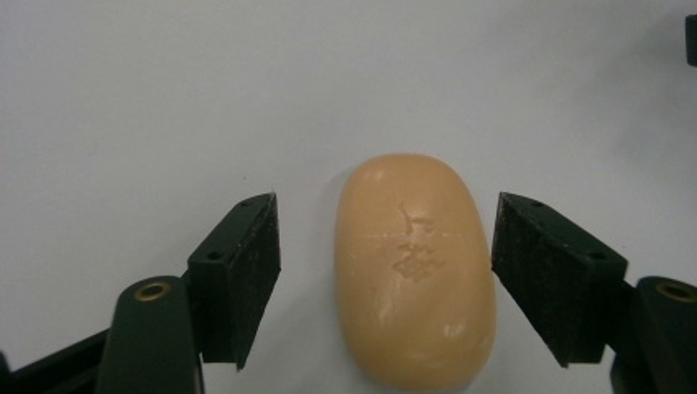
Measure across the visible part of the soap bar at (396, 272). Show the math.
Physical span ≈ 5.4 cm
Opposite edges: (336, 276), (489, 268)
Span in pixels = sqrt((489 - 336)^2 + (276 - 268)^2) = 153 px
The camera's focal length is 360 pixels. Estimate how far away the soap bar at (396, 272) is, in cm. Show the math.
Distance from the camera = focal length * physical span / span in pixels = 360 * 5.4 / 153 = 12.7 cm
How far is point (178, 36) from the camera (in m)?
0.223
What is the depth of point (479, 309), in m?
0.117
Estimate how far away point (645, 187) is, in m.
0.166
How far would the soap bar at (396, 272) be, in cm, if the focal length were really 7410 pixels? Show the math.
Distance from the camera = focal length * physical span / span in pixels = 7410 * 5.4 / 153 = 261.5 cm
